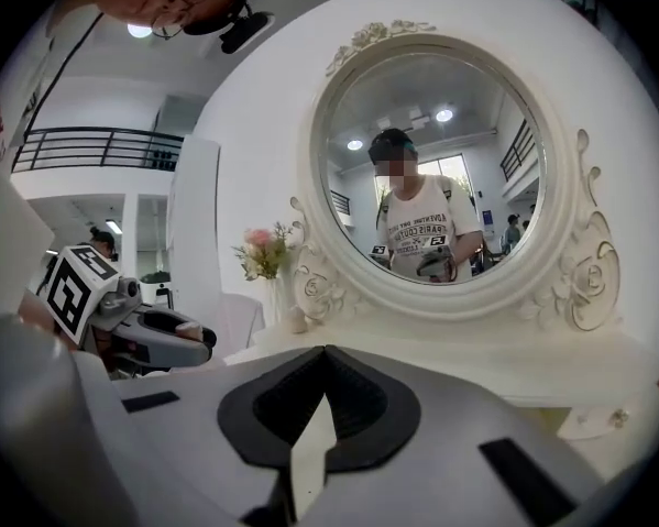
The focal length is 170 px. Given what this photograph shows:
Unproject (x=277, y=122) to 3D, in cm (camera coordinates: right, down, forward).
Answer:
(-17.4, -48.4, 45.6)

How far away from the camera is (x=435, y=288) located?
24.0 centimetres

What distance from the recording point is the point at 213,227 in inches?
34.85

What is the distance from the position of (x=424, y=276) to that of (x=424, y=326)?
85mm

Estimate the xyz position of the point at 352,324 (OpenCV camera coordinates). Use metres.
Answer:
(0.049, 0.126, 0.333)

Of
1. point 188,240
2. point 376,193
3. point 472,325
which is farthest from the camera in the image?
point 188,240

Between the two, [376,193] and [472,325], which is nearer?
[472,325]

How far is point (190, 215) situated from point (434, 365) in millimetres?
1191

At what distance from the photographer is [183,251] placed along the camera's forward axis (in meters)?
0.733

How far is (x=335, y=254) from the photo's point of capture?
333mm

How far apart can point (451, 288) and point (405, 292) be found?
74 millimetres

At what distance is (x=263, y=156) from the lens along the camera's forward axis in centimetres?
51.4

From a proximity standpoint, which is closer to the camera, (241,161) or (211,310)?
(241,161)

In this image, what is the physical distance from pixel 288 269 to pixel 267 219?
0.192 m

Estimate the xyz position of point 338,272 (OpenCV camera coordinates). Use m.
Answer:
(0.018, 0.018, 0.346)

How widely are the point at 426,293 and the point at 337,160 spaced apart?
1.131ft

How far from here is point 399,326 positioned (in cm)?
27.7

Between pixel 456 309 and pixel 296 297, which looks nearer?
pixel 456 309

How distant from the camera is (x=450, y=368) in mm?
181

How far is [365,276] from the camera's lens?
29.7 cm

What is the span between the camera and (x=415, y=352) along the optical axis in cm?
23.6

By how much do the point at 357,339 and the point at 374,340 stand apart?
0.114 feet

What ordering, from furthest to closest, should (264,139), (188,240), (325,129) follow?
(188,240), (264,139), (325,129)
